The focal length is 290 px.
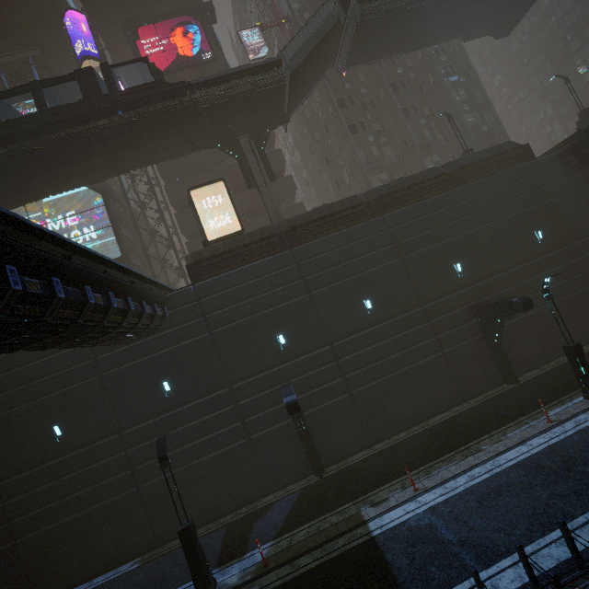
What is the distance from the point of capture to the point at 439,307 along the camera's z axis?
1745 cm

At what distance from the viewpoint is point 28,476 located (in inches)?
574

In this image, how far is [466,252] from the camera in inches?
720

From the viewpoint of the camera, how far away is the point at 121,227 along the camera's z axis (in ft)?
96.1

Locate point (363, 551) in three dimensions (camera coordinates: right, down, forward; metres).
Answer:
(2.27, 8.52, 9.75)

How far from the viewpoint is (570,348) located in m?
12.8

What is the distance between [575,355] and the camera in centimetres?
1266

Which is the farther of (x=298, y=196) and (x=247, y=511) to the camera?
(x=298, y=196)

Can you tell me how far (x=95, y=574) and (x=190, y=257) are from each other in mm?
16757

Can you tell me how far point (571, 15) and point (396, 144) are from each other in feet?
145

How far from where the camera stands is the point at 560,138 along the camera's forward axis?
2125 inches

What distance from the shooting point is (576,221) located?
19234 millimetres

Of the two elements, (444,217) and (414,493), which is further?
(444,217)

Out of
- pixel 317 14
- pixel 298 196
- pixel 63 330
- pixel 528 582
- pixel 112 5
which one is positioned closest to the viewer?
pixel 528 582

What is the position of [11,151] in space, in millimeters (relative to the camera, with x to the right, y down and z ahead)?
(-16846, -8519, 17531)

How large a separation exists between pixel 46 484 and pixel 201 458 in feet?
24.9

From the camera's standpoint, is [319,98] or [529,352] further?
[319,98]

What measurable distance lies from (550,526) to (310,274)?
43.9 feet

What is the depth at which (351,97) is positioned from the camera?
30.2 metres

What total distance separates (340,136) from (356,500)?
101ft

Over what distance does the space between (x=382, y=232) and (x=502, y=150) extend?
35.2 ft

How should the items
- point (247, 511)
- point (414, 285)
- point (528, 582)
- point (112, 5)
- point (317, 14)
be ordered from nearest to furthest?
point (528, 582) → point (247, 511) → point (414, 285) → point (317, 14) → point (112, 5)

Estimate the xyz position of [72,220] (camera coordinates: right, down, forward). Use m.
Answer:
(-20.12, -6.71, 26.66)
